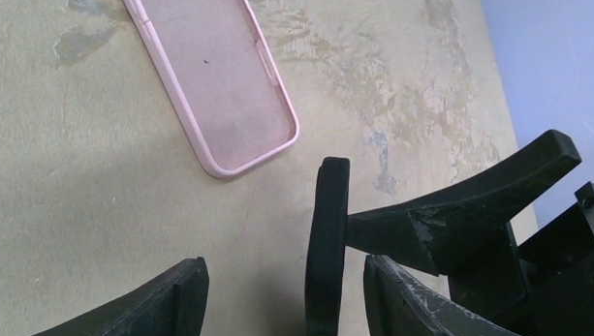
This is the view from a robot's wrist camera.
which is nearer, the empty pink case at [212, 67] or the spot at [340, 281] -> It's the spot at [340, 281].
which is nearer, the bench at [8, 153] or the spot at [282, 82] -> It's the bench at [8, 153].
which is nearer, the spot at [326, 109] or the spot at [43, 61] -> It's the spot at [43, 61].
